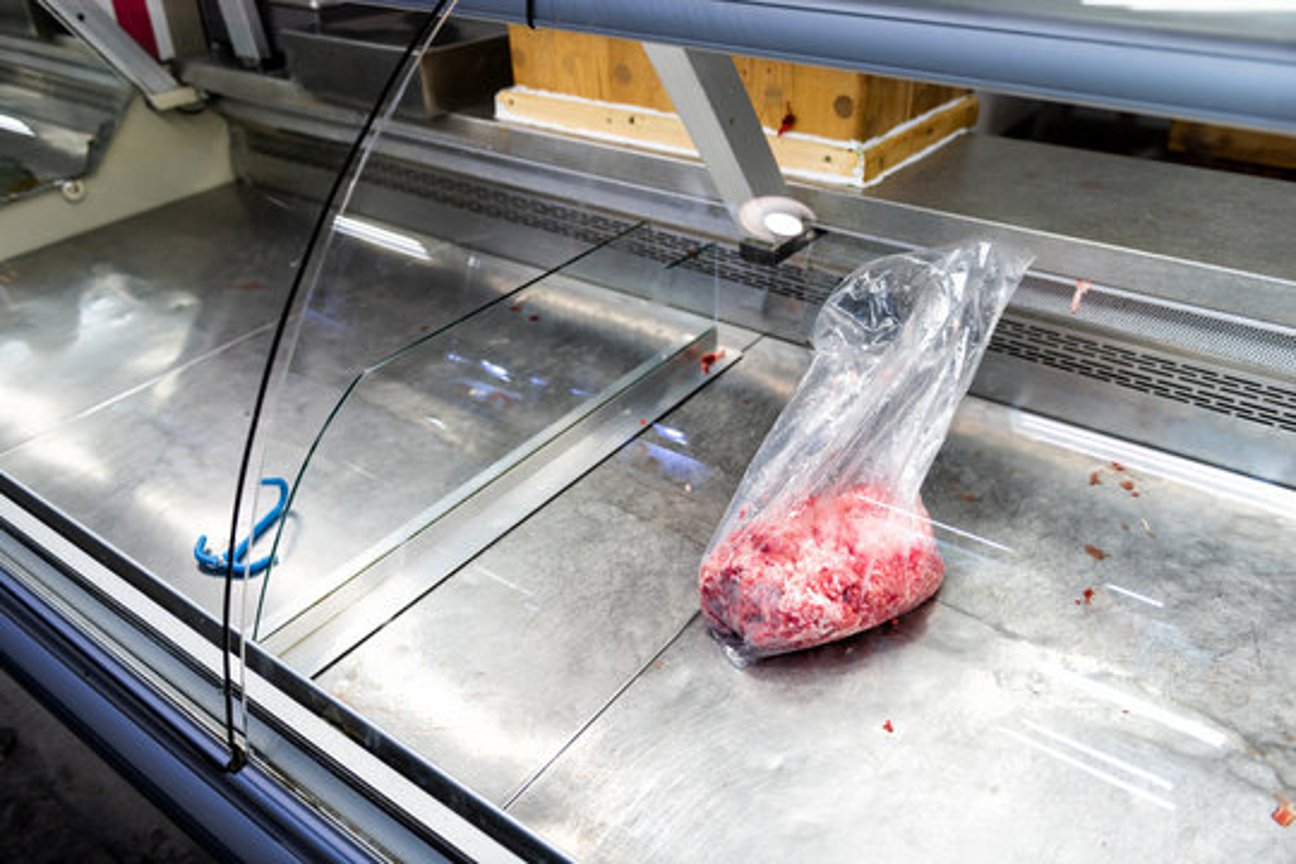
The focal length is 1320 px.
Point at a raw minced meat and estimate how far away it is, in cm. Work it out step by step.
Position in the image: (819, 572)
Endpoints: (702, 606), (934, 538)
Size in the image = sqrt((934 - 702)**2 + (606 - 538)**2) = 242 px
Physical size ~ 16.9 cm
Depth = focal length * physical size / size in the image = 1320 * 16.9 / 242 = 92.2 cm
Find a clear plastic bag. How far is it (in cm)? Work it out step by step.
Position in the image: (858, 457)
Endpoints: (752, 658), (973, 241)
Size in the image = sqrt((973 - 752)**2 + (658 - 241)**2) = 472 px
Physical size ~ 34.2 cm
Depth = focal length * physical size / size in the image = 1320 * 34.2 / 472 = 95.6 cm
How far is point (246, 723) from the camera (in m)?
0.890
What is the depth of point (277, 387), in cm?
78.9
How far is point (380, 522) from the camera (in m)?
0.980
